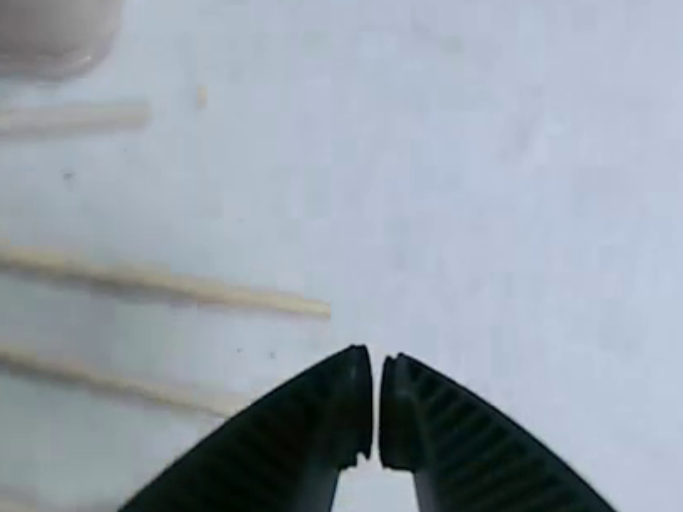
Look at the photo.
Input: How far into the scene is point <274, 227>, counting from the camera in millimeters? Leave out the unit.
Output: 231
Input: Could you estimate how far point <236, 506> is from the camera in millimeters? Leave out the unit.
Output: 96
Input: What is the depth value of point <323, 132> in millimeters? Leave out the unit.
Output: 241
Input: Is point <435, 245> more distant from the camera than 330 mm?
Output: no
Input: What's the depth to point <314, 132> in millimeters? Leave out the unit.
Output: 240
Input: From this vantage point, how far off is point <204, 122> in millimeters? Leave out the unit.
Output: 237
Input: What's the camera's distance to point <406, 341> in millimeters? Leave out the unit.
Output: 226
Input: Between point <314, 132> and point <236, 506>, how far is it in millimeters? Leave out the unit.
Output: 160
